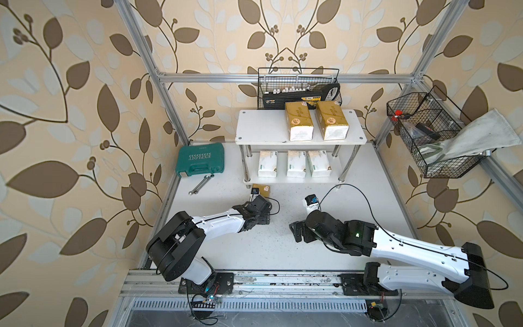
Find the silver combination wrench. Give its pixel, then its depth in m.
(194, 191), 1.011 m
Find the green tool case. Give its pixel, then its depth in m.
(208, 158), 1.088 m
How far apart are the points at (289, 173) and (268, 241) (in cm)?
32.1
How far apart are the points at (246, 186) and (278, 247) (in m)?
0.333
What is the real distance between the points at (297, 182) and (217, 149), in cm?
51.3
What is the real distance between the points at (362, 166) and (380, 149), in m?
0.250
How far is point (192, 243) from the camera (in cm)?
44.3
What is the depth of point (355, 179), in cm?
107.0
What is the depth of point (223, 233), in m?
0.568
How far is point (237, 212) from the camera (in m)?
0.639
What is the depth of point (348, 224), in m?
0.555
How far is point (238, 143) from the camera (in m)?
0.770
